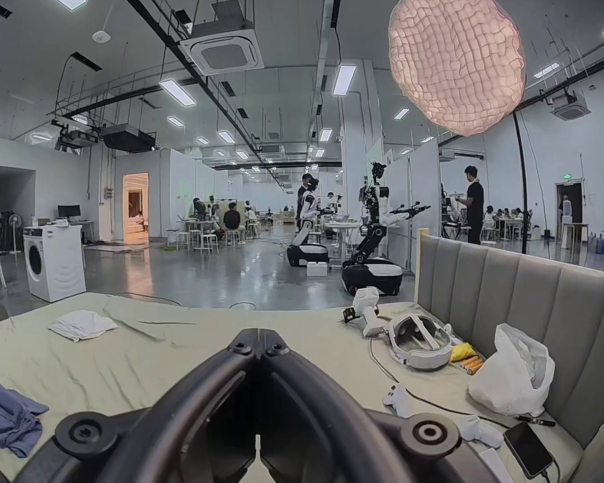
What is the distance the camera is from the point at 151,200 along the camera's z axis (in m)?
6.569

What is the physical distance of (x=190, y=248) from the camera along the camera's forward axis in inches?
233.44

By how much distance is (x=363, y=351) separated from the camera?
831mm

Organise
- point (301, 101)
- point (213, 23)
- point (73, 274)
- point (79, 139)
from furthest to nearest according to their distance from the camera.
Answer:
point (301, 101)
point (79, 139)
point (213, 23)
point (73, 274)

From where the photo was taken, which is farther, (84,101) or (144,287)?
(84,101)

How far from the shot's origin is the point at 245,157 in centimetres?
747.6

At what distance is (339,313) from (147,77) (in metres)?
7.555

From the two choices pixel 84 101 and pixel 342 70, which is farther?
pixel 84 101

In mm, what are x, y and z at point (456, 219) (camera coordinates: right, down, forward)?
(2502, -309, 3567)

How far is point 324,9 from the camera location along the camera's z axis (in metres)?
2.925

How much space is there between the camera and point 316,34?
177.40 inches

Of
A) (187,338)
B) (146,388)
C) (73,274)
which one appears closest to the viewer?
(146,388)

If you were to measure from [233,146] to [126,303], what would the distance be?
7288 millimetres

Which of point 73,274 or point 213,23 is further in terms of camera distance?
point 213,23

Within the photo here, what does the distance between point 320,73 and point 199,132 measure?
4.364 m

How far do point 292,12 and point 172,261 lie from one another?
5.854 meters

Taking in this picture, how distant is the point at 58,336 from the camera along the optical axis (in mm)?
615

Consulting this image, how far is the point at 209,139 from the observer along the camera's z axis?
283.30 inches

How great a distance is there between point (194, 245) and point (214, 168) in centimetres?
280.6

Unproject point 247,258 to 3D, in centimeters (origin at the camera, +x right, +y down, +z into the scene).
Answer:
(-112.8, 35.7, 513.1)

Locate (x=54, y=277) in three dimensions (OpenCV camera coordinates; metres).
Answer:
(-2.611, 0.468, 1.745)

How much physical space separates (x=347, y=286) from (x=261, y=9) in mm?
5450

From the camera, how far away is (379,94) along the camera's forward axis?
21.682 feet
